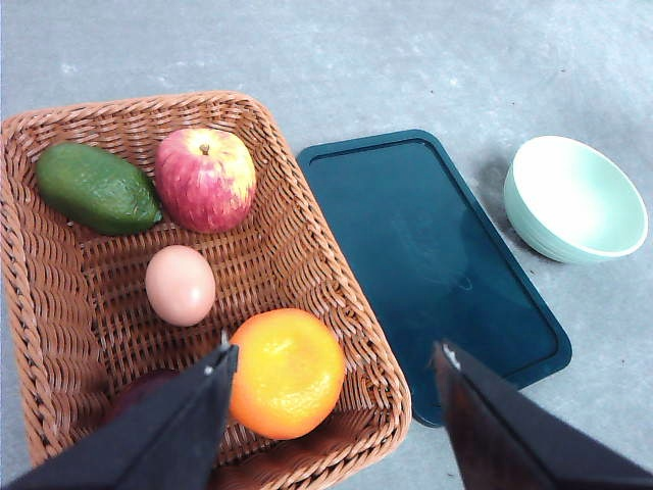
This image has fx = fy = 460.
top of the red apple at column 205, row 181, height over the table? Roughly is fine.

approximately 83 mm

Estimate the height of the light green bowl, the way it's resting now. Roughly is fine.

approximately 55 mm

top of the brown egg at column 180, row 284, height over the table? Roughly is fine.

approximately 52 mm

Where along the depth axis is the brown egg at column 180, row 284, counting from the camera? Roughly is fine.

approximately 299 mm

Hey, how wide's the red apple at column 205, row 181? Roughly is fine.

approximately 68 mm

